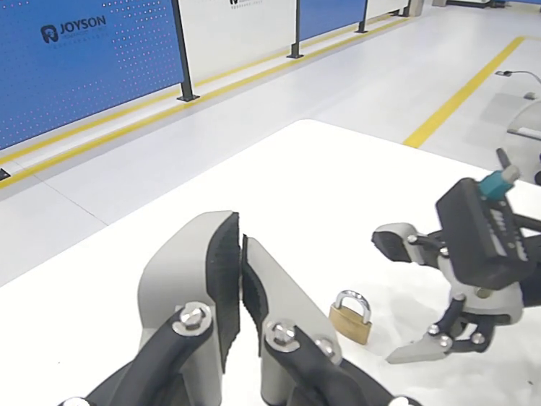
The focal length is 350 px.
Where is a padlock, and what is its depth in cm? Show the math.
Location: (350, 314)
Endpoints: (331, 304), (371, 324)
Size in the image = √((371 - 331)² + (324 - 304)²) = 45 px
Real size ≈ 4.4 cm
Distance from the camera = focal length · real size / size in the image = 350 · 4.4 / 45 = 34.2 cm
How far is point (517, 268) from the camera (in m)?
0.193
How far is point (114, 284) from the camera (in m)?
0.445
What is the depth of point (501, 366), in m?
0.341
